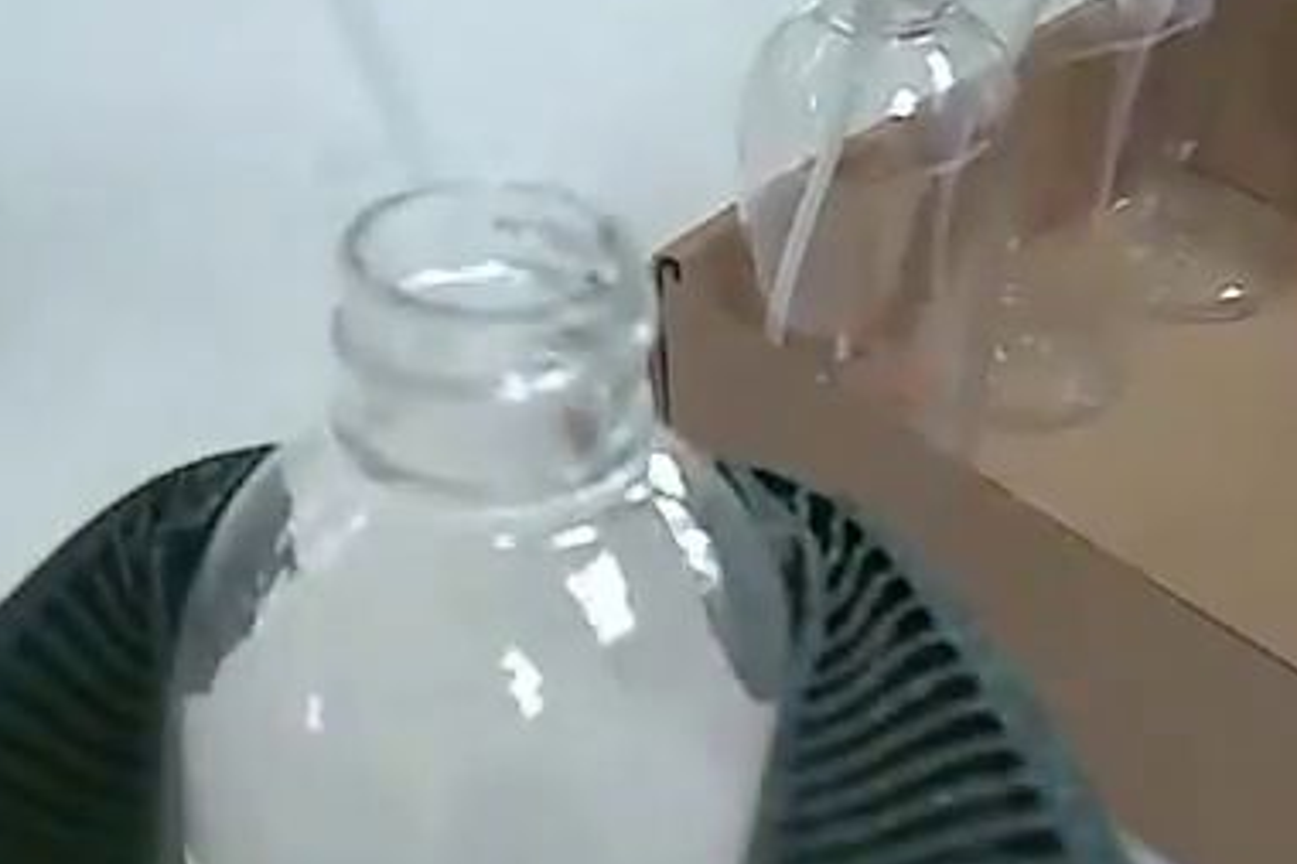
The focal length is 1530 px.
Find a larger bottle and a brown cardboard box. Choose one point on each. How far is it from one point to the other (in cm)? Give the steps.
Larger bottle: at (878, 90), depth ≈ 22.4 cm
Brown cardboard box: at (1281, 585), depth ≈ 28.1 cm
Difference across the image ≈ 12.1 cm
Depth difference = 28.1 - 22.4 = 5.7 cm
Distance = sqrt(difference across the image^2 + depth difference^2) = sqrt(12.1^2 + 5.7^2) = 13.4 cm
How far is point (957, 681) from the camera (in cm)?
9.6
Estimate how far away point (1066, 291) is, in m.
0.335
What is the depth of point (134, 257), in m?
0.380
